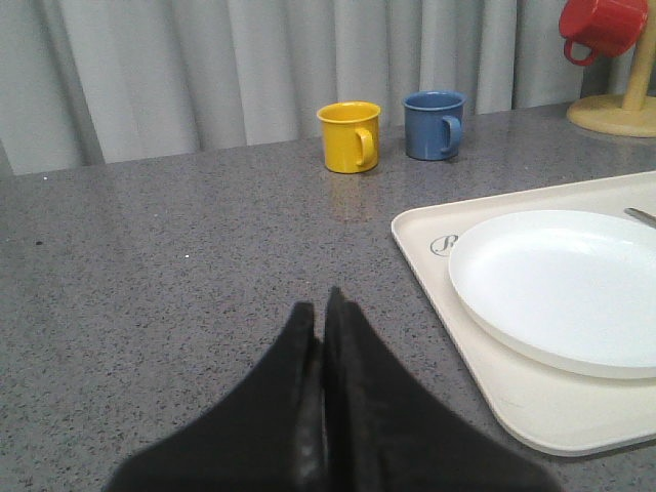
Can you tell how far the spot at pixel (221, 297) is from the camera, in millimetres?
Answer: Approximately 406 millimetres.
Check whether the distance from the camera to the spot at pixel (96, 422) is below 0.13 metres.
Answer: no
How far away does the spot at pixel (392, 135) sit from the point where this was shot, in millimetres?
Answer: It's 713 millimetres away.
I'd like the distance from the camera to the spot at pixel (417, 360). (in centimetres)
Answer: It's 33.0 centimetres away.
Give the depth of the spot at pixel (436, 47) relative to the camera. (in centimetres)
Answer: About 69.8 centimetres from the camera.
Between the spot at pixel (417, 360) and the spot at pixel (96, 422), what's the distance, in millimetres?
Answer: Around 202 millimetres, point to point.
